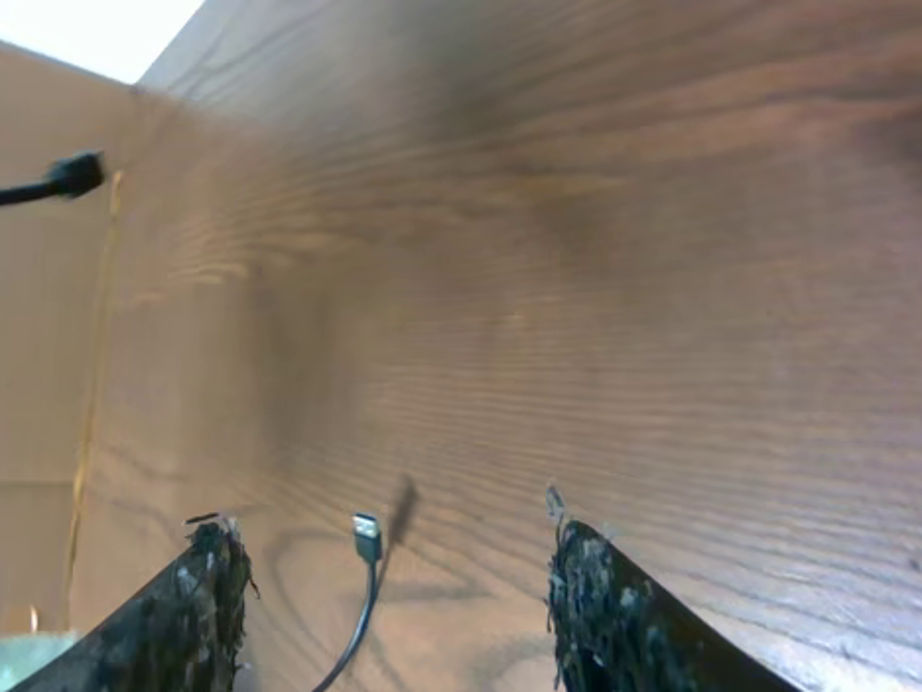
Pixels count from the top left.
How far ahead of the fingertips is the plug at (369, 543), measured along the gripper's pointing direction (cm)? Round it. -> 22 centimetres
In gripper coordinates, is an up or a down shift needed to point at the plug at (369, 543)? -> down
